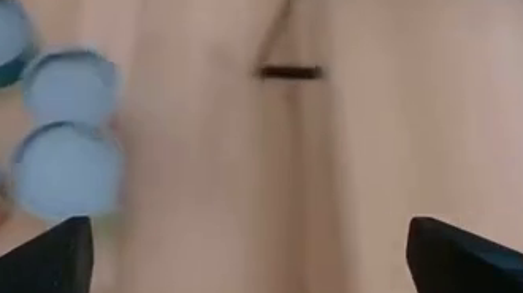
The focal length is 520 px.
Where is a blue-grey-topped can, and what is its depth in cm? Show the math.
Pixel: (72, 78)
Edge pixels: (22, 82), (119, 88)
Size in pixels = √((119 - 22)² + (88 - 82)²) = 97 px
Physical size ≈ 6.4 cm
Depth = focal length · physical size / size in pixels = 520 · 6.4 / 97 = 34.3 cm
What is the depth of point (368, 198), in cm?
24.8
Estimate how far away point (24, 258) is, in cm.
8.3
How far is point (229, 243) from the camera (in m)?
0.380
